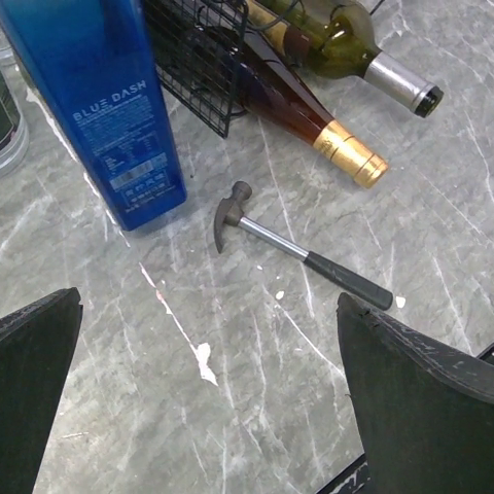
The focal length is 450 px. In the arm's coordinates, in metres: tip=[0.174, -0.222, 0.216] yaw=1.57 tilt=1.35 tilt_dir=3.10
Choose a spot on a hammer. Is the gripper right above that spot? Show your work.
Hammer: at (341, 275)
Going straight down, the gripper lands at: (174, 391)
Gap right in the picture: about 0.132 m
Gap up in the picture: about 0.096 m
Picture right, in the arm's axes = (cos(yaw), sin(yaw)) = (cos(1.57), sin(1.57)) = (0.001, 1.000)
Picture up, in the arm's axes = (-sin(yaw), cos(yaw)) = (-1.000, 0.001)
Move = gap right * picture right + gap up * picture up = 0.132 * (0.001, 1.000) + 0.096 * (-1.000, 0.001) = (-0.096, 0.132) m
Target = tip + move = (0.174, -0.222) + (-0.096, 0.132) = (0.078, -0.090) m
Length of the move = sqrt((-0.096)^2 + 0.132^2) = 0.163 m
Lined up (within 0.02 m)? 0.163 >= 0.02, so no
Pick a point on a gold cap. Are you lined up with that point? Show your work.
Gold cap: at (338, 144)
Going straight down, the gripper lands at: (174, 391)
Gap right in the picture: about 0.123 m
Gap up in the picture: about 0.198 m
Picture right, in the arm's axes = (cos(yaw), sin(yaw)) = (cos(1.57), sin(1.57)) = (0.001, 1.000)
Picture up, in the arm's axes = (-sin(yaw), cos(yaw)) = (-1.000, 0.001)
Move = gap right * picture right + gap up * picture up = 0.123 * (0.001, 1.000) + 0.198 * (-1.000, 0.001) = (-0.198, 0.123) m
Target = tip + move = (0.174, -0.222) + (-0.198, 0.123) = (-0.024, -0.099) m
Length of the move = sqrt((-0.198)^2 + 0.123^2) = 0.233 m
Lined up (within 0.02 m)? 0.233 >= 0.02, so no
